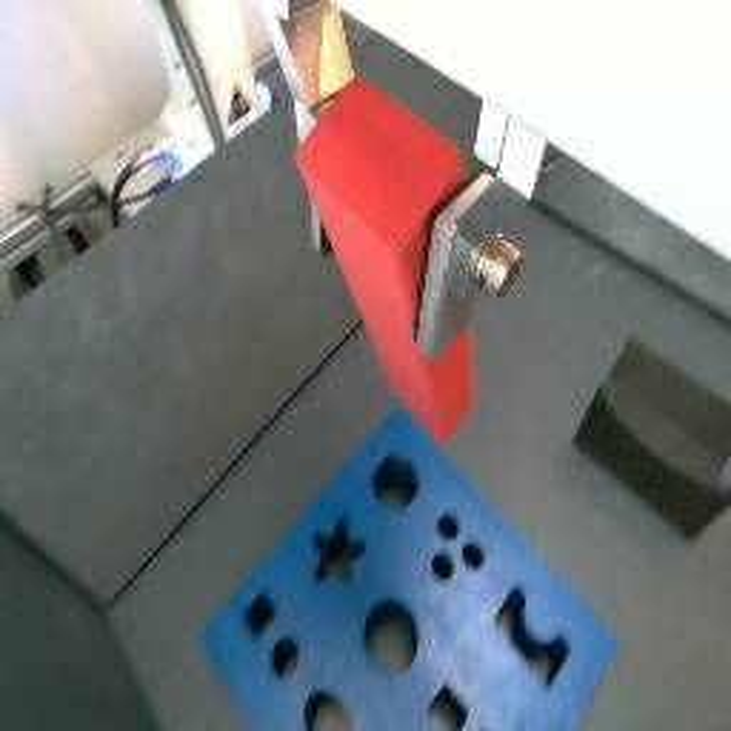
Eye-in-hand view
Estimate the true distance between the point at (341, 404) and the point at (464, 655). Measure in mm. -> roughly 236 mm
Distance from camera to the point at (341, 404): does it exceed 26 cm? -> Yep
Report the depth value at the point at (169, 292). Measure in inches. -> Somewhere near 17.2 in.
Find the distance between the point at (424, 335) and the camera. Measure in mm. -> Roughly 137 mm.
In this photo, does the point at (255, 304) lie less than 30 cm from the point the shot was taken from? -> Nope
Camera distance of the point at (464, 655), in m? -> 0.334 m or so.
